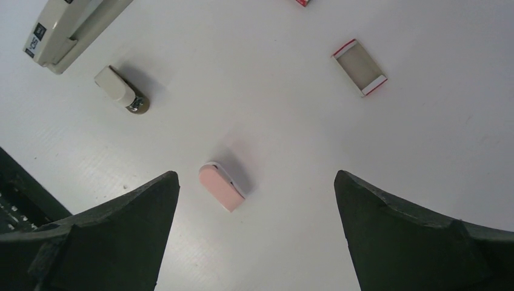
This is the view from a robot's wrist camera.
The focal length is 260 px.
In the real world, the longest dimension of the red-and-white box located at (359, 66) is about 7 centimeters.
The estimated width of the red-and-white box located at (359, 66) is 4 centimeters.
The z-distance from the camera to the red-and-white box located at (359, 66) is 34 centimeters.
